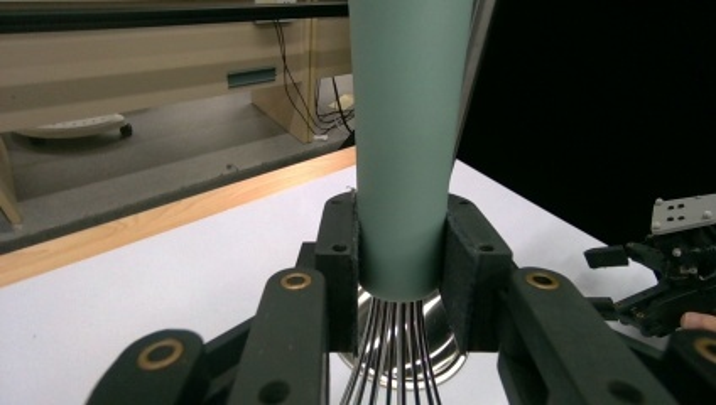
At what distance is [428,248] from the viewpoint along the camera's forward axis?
3.57 inches

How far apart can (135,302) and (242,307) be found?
104mm

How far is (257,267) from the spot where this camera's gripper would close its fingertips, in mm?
328

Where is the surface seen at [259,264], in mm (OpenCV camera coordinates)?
(-112, 69, 415)

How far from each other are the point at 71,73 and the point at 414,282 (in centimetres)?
145.1

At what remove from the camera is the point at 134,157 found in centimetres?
163.3

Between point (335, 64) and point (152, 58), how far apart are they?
768mm

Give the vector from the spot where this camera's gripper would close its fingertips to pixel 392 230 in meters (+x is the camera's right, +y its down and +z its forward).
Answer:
(-0.002, -0.001, -0.028)

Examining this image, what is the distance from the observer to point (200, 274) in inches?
15.58

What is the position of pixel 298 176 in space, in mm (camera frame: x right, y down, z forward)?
(-96, -42, 585)

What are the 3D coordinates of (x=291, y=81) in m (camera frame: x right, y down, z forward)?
(-0.298, -0.538, 1.626)

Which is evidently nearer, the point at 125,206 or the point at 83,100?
the point at 83,100

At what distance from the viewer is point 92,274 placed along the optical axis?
14.97 inches

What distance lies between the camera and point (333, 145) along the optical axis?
6.147ft

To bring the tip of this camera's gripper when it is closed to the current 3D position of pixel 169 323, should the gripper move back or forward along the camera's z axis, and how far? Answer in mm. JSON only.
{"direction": "forward", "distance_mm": 233}

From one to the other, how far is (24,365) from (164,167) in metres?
1.441

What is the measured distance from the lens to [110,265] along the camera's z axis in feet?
1.285

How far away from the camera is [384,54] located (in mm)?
70

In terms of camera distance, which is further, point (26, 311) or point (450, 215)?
point (26, 311)

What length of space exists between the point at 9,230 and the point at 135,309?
1.303m

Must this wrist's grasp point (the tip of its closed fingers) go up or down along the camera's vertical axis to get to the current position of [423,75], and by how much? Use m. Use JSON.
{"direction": "up", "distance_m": 0.032}

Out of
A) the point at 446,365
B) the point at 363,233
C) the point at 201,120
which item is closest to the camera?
the point at 363,233

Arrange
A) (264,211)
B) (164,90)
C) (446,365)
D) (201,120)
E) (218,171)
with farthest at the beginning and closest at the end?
(201,120)
(218,171)
(164,90)
(264,211)
(446,365)

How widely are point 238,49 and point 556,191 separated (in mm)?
1243

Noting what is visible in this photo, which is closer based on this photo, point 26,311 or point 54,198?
point 26,311

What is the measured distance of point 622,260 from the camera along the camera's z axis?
15.72 inches

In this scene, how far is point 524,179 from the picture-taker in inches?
47.09
